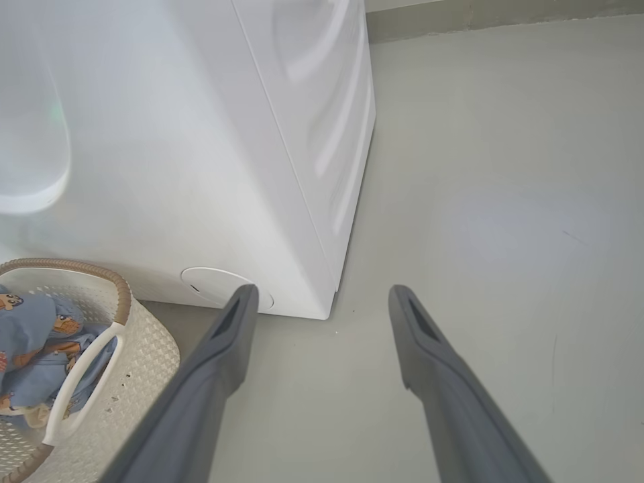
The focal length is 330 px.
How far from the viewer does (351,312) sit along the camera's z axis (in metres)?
0.40

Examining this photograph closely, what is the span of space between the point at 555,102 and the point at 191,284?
624mm

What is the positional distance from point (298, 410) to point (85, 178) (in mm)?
294

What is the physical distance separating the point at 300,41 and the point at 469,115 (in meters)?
0.42

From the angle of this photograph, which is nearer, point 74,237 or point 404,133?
point 74,237

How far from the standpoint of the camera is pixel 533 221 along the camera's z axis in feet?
1.37

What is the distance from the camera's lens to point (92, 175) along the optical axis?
0.23 meters

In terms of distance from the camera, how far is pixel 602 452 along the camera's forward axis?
27.1cm

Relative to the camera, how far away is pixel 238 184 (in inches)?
8.30

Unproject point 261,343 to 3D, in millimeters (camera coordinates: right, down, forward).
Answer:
(-75, 126, 404)

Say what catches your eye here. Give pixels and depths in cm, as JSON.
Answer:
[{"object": "basket", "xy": [144, 356], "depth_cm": 33.7}, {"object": "white washing machine", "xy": [186, 168], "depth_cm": 20.8}]

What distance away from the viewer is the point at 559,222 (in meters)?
0.41

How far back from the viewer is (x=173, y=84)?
15.8 cm

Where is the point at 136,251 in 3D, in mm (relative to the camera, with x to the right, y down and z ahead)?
(-189, 10, 328)

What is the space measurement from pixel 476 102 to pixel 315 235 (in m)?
0.46

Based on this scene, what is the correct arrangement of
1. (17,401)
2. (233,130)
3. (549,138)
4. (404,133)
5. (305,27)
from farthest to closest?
(404,133) > (549,138) > (17,401) > (305,27) > (233,130)

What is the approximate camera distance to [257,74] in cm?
19.5

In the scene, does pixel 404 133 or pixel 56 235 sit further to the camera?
pixel 404 133
